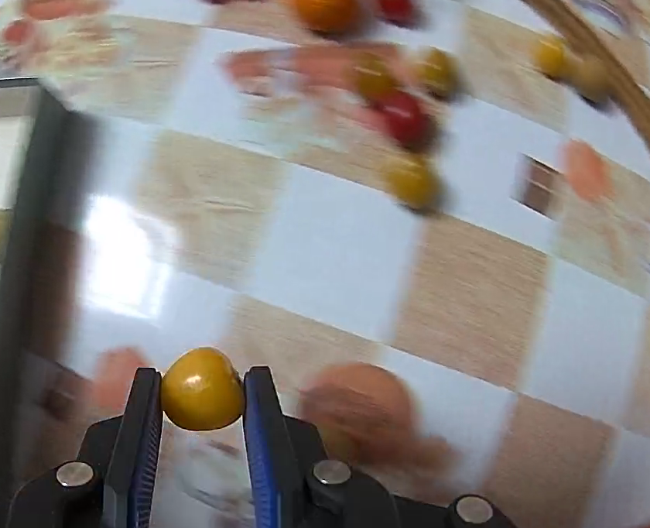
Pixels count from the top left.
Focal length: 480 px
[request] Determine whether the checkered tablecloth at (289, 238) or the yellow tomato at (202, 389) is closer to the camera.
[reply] The yellow tomato
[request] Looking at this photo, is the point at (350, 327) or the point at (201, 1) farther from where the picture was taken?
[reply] The point at (201, 1)
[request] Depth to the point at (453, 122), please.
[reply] 22.1 cm
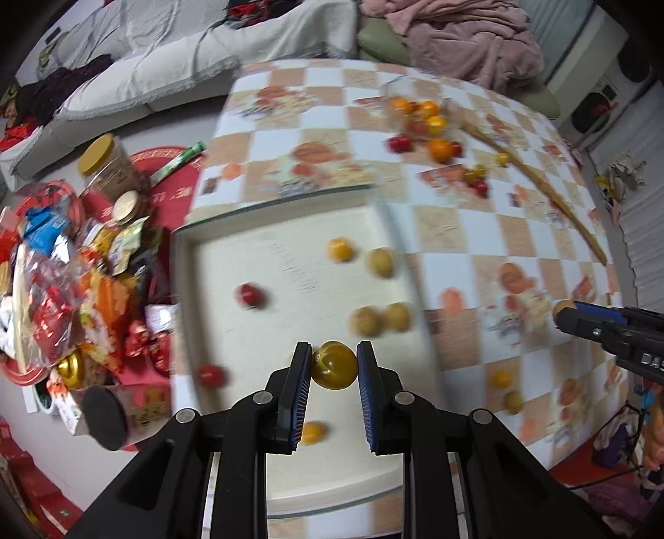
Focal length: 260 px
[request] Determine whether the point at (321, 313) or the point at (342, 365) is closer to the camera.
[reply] The point at (342, 365)
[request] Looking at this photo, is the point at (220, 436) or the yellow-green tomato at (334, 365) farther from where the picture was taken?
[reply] The yellow-green tomato at (334, 365)
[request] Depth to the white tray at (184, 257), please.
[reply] 22.9 cm
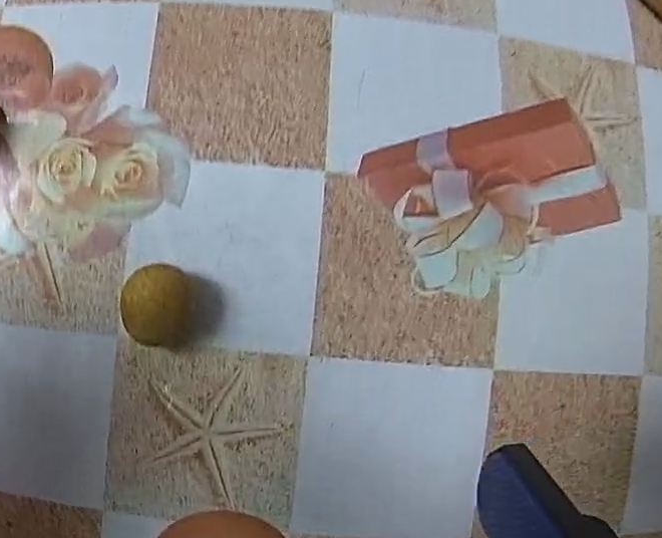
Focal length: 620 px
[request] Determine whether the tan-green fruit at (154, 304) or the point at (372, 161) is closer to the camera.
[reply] The tan-green fruit at (154, 304)
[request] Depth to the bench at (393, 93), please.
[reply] 22.1 cm
